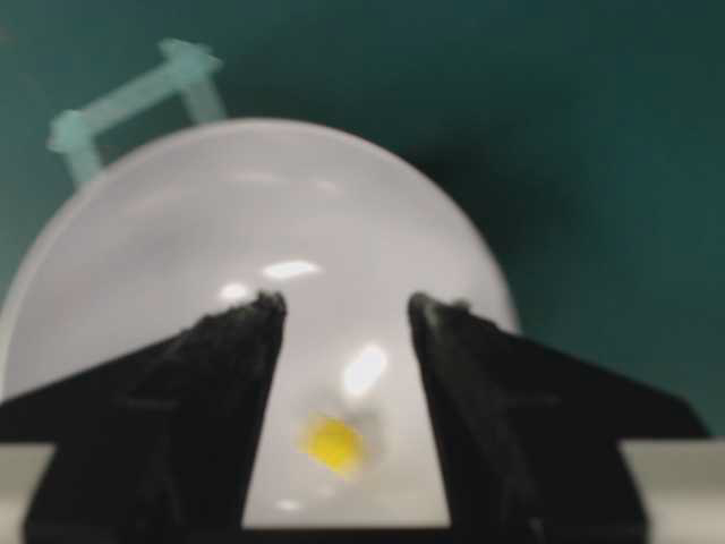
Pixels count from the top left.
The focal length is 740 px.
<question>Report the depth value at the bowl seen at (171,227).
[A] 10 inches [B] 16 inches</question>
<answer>A</answer>
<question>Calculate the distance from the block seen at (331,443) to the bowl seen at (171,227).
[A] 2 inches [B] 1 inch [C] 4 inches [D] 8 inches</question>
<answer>C</answer>
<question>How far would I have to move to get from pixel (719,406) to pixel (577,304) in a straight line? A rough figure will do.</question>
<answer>2 inches</answer>
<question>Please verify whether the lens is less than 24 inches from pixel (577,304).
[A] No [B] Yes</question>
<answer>B</answer>
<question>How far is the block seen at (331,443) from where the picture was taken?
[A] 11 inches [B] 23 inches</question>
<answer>A</answer>
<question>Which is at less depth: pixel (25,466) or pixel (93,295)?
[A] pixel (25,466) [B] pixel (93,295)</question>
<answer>A</answer>
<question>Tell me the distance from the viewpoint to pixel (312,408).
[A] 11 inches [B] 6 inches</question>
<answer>A</answer>
